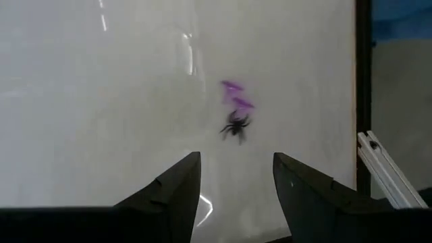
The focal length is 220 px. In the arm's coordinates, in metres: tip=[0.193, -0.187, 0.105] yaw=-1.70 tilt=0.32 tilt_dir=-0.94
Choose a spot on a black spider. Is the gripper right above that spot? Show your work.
Black spider: at (235, 127)
Going straight down, the gripper lands at: (202, 128)
Gap right in the image ≈ 0.034 m
Gap up in the image ≈ 0.000 m
Image right, in the arm's axes = (cos(yaw), sin(yaw)) = (cos(-1.70), sin(-1.70)) = (-0.129, -0.992)
Image up, in the arm's axes = (-sin(yaw), cos(yaw)) = (0.992, -0.129)
Move = gap right · image right + gap up · image up = 0.034 · (-0.129, -0.992) + 0.000 · (0.992, -0.129) = (-0.004, -0.034) m
Target = tip + move = (0.193, -0.187) + (-0.004, -0.034) = (0.189, -0.221) m
Distance to move = √((-0.004)² + (-0.034)²) = 0.034 m
Lined up (within 0.02 m)? 0.034 ≥ 0.02, so no
